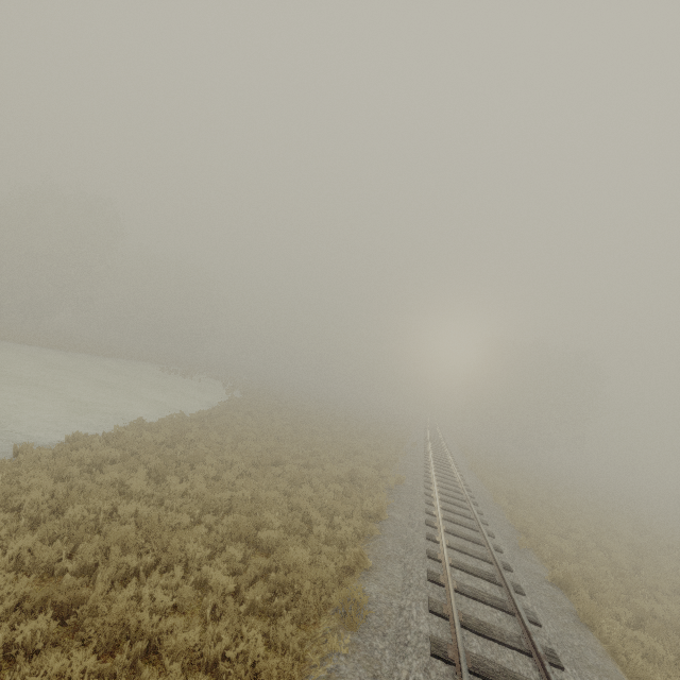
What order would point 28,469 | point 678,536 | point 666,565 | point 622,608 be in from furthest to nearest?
point 678,536, point 666,565, point 622,608, point 28,469

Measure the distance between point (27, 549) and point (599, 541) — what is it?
21371 millimetres

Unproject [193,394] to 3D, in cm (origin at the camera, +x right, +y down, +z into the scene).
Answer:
(-1290, 483, 3002)

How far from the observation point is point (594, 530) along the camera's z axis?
1758 centimetres

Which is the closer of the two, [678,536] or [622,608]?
[622,608]

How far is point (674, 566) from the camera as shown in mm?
15688

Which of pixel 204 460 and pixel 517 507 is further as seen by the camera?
pixel 517 507

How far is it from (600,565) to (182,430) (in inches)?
727

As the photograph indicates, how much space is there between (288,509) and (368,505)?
2.90 m

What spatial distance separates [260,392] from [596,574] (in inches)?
1296

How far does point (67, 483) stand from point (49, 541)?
2.49 meters

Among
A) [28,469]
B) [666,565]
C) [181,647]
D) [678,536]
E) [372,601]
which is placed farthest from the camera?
[678,536]

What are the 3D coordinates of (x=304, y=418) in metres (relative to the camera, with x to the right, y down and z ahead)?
(-3.00, 6.59, 28.70)

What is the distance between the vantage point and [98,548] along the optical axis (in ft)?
21.5

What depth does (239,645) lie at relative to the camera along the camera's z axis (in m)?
5.14

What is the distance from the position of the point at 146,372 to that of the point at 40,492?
1206 inches

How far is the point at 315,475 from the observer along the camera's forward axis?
48.5 feet

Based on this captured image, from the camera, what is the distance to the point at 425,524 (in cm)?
1172

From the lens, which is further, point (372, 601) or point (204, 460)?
point (204, 460)

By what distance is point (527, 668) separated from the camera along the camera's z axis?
20.1 ft
